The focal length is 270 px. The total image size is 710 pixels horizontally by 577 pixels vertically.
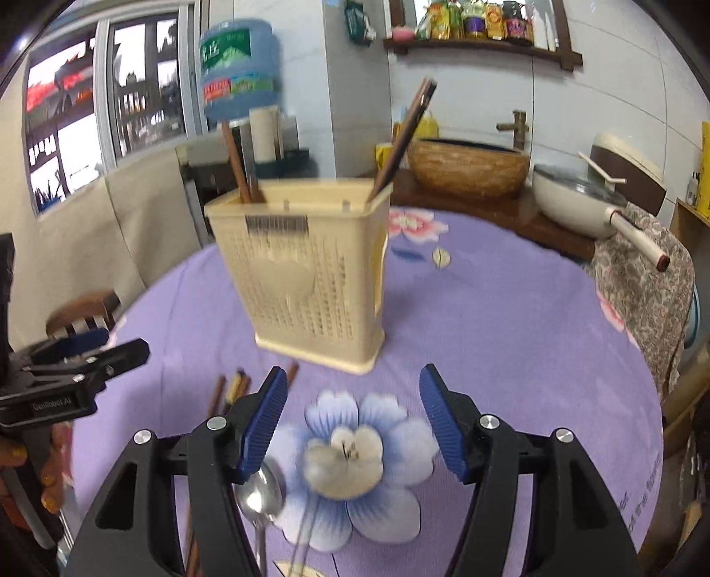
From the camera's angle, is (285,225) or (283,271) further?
(283,271)

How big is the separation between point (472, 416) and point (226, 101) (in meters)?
0.968

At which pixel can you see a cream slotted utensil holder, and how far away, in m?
[306,275], 0.194 m

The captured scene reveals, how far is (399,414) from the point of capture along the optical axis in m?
0.210

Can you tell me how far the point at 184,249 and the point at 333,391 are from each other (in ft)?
3.319

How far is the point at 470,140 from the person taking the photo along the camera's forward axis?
33.97 inches

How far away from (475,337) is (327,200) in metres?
0.202

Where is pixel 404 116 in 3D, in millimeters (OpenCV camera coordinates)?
(207, -764, 938)

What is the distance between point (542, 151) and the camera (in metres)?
0.715

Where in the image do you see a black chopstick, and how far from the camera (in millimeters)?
[404, 138], 180 millimeters

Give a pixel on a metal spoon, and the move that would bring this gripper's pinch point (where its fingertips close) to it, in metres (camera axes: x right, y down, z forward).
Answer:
(262,493), offset (-0.067, 0.102, 0.021)

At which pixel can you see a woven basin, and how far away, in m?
(466, 167), 0.577 m

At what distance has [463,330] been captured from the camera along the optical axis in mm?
278

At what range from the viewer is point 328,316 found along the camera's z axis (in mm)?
216

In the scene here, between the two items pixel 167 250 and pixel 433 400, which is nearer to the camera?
pixel 433 400

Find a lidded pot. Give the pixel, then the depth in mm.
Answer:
(577, 195), 411 mm

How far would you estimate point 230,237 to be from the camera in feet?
0.650

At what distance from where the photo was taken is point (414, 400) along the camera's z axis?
0.220m

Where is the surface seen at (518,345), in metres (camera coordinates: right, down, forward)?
(0.174, 0.048, 0.249)

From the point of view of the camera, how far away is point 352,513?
5.75 inches

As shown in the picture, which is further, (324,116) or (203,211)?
(203,211)

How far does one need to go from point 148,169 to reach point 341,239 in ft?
3.287
